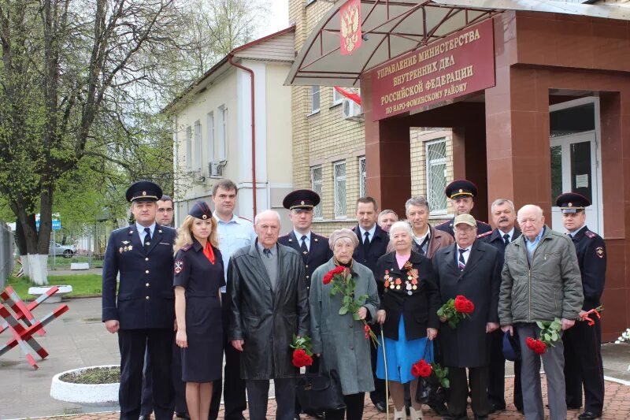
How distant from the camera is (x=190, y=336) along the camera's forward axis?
5297mm

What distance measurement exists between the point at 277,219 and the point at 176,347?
139 cm

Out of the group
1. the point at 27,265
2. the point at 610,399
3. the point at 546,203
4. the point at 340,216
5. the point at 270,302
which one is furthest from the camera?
the point at 27,265

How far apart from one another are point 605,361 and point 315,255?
3.75 metres

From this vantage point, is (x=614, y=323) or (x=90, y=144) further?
(x=90, y=144)

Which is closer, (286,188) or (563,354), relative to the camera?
(563,354)

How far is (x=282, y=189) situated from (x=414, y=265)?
55.0 feet

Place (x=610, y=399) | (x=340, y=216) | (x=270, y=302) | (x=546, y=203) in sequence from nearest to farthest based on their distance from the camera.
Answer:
(x=270, y=302) < (x=610, y=399) < (x=546, y=203) < (x=340, y=216)

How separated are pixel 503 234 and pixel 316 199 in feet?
5.43

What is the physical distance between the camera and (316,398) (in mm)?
5320

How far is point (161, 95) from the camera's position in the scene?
2050 cm

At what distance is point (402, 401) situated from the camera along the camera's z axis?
584 cm

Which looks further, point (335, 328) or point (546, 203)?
point (546, 203)

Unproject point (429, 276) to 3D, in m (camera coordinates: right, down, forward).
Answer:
(0.90, 0.52, 5.78)

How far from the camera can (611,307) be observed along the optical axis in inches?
336

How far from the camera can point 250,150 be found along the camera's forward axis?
72.8 ft

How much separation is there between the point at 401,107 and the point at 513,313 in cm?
504

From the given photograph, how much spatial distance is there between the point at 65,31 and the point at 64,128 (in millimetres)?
2572

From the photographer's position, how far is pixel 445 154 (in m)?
14.2

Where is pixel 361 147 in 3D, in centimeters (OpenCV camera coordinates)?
(112, -151, 1789)

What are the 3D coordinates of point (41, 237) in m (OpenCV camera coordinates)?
(-8.11, 0.82, 21.91)

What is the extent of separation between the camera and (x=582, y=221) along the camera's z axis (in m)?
6.32

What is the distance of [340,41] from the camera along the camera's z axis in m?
10.1
